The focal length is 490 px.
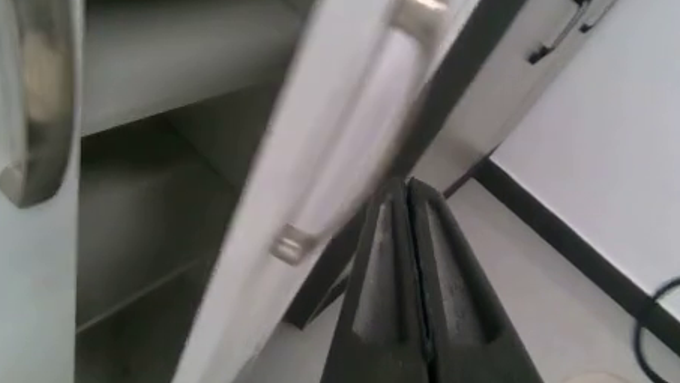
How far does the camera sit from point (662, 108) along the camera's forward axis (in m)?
0.968

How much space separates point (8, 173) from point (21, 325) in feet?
0.288

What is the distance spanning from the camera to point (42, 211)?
19.0 cm

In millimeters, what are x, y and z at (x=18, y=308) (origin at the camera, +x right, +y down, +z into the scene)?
(-135, 50, 208)

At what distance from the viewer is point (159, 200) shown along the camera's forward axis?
22.91 inches

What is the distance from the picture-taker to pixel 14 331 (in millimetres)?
213

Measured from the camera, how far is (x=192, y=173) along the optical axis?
1.852 feet

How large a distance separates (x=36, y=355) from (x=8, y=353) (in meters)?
0.020

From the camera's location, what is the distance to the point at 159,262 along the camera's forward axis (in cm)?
55.6

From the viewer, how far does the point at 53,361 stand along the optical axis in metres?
0.250

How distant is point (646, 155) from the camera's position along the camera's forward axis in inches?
39.80

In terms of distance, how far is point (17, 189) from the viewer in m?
0.166

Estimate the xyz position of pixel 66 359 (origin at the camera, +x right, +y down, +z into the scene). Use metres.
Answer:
(-0.145, 0.090, 0.259)

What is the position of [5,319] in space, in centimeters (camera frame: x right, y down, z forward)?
(-13.9, 5.3, 20.4)
